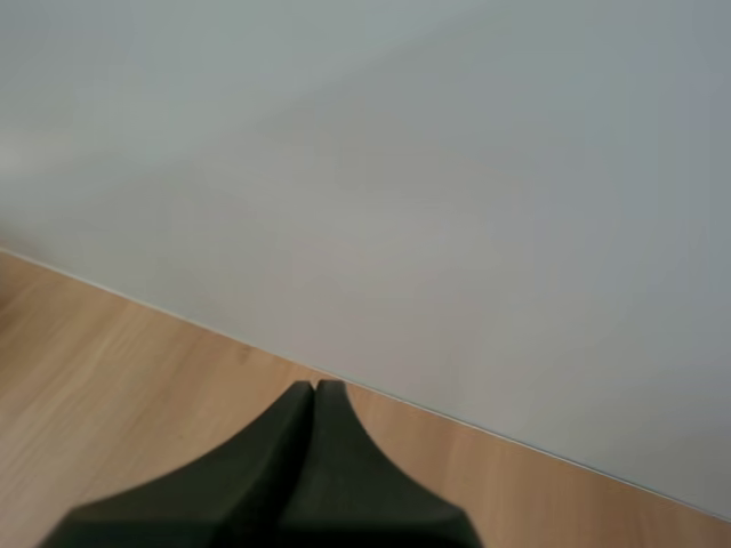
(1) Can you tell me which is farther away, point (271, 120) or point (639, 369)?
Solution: It would be point (639, 369).
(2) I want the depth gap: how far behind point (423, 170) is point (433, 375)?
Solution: The gap is 0.132 m.
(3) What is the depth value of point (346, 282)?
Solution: Around 0.327 m.
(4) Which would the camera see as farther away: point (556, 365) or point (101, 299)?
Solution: Point (101, 299).
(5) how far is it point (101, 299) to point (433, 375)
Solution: Close to 0.345 m.
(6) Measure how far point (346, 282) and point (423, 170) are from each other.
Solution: About 0.116 m, straight-line.
